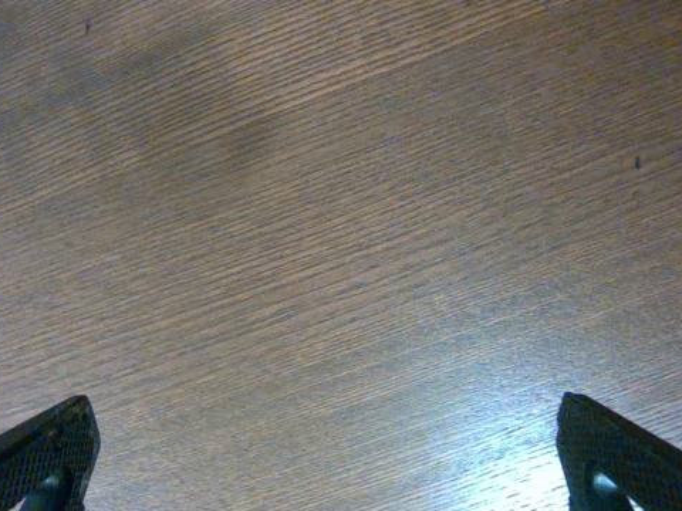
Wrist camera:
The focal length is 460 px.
For this image, determine the depth of the spot at pixel <243, 98>. Use centimetres.
21.0 cm.
I want to know how far the spot at pixel <63, 335> is from the camera. Use centimetres.
20.9 cm.
What's the range from the camera to the spot at pixel <601, 81>? Use centimetres.
21.6 cm.
In the actual world, the spot at pixel <601, 81> is how far from the spot at pixel <243, 98>? Use centimetres.
16.4 cm.
What's the depth of the spot at pixel <122, 29> in this frame? Use centimetres.
20.7 cm.
Say the depth of the spot at pixel <198, 166>. Use centimetres.
21.0 cm.
Tell me the distance between the camera and the spot at pixel <351, 473>. Use centimetres.
21.5 cm.
Give the 3D distance separating the spot at pixel <63, 335> and the spot at pixel <351, 473>. Use centimetres.
15.0 cm.
